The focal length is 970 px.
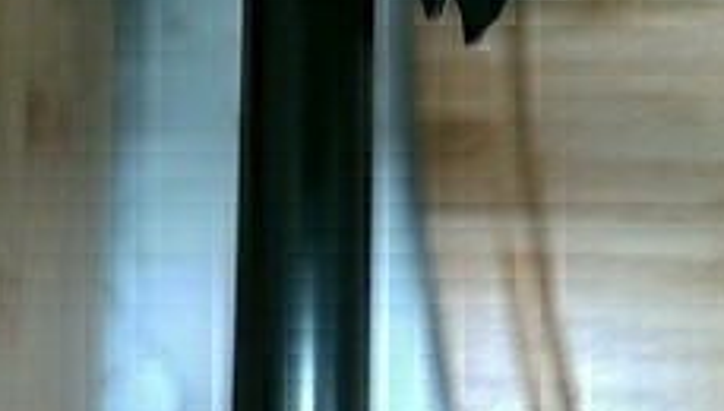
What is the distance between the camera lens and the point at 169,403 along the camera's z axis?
229mm

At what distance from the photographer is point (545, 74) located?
9.06 inches

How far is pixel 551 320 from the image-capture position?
8.86 inches

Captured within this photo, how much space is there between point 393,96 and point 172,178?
5.7 cm

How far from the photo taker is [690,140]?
22.7cm

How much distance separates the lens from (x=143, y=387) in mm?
230

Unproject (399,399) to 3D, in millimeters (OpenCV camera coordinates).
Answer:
(9, 45, 228)

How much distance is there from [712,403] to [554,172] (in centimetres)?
6.0

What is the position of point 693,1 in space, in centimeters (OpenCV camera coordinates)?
(7.5, -4.6, 23.0)

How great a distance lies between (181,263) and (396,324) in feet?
0.175

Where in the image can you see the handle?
(301, 298)

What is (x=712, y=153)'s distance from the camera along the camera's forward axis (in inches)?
8.91

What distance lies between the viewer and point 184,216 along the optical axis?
234 millimetres

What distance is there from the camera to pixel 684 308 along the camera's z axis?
0.733 ft

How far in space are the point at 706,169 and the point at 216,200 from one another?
112 mm
